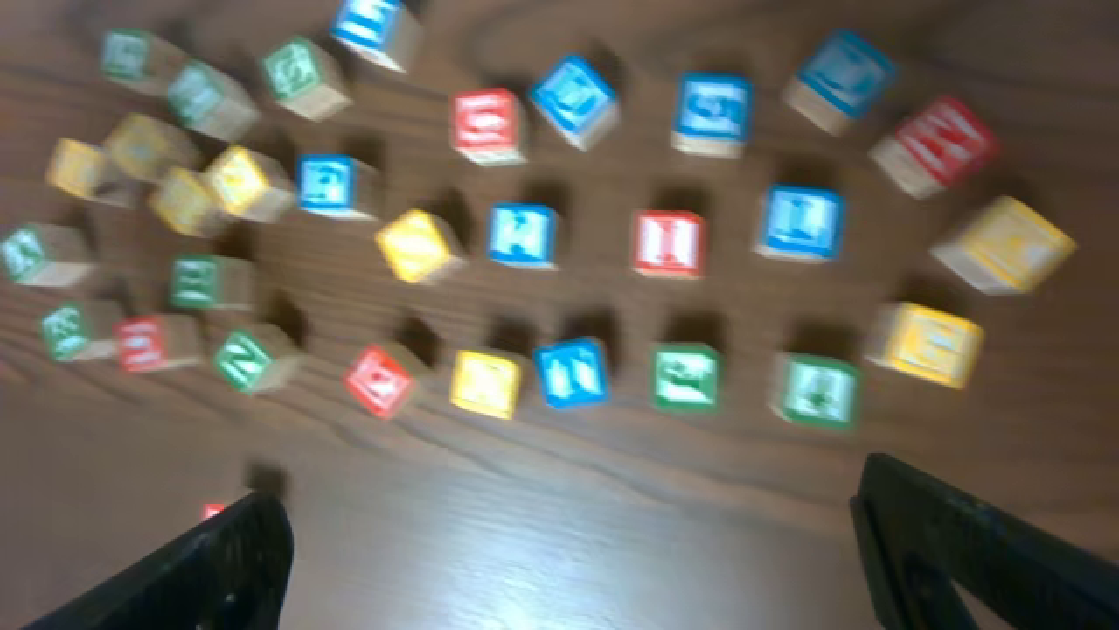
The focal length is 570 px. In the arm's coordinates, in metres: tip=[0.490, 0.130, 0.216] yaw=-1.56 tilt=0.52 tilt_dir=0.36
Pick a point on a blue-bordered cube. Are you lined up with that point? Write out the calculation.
Blue-bordered cube: pixel (801, 217)
Going straight down, the gripper lands at: (634, 400)
Gap right in the picture ≈ 0.081 m
Gap up in the picture ≈ 0.090 m
Picture right, in the arm's axes = (cos(yaw), sin(yaw)) = (cos(-1.56), sin(-1.56)) = (0.011, -1.000)
Picture up, in the arm's axes = (-sin(yaw), cos(yaw)) = (1.000, 0.011)
Move = gap right · picture right + gap up · picture up = 0.081 · (0.011, -1.000) + 0.090 · (1.000, 0.011) = (0.091, -0.080) m
Goal = tip + move = (0.490, 0.130) + (0.091, -0.080) = (0.581, 0.050) m
Length of the move = √(0.091² + (-0.080)²) = 0.121 m
Lined up (within 0.02 m)? 0.121 ≥ 0.02, so no
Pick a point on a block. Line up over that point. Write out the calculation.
Block: pixel (1011, 247)
Going straight down, the gripper lands at: (634, 400)
Gap right in the picture ≈ 0.170 m
Gap up in the picture ≈ 0.073 m
Picture right, in the arm's axes = (cos(yaw), sin(yaw)) = (cos(-1.56), sin(-1.56)) = (0.011, -1.000)
Picture up, in the arm's axes = (-sin(yaw), cos(yaw)) = (1.000, 0.011)
Move = gap right · picture right + gap up · picture up = 0.170 · (0.011, -1.000) + 0.073 · (1.000, 0.011) = (0.075, -0.169) m
Goal = tip + move = (0.490, 0.130) + (0.075, -0.169) = (0.565, -0.039) m
Length of the move = √(0.075² + (-0.169)²) = 0.185 m
Lined up before moving (within 0.02 m)? 0.185 ≥ 0.02, so no
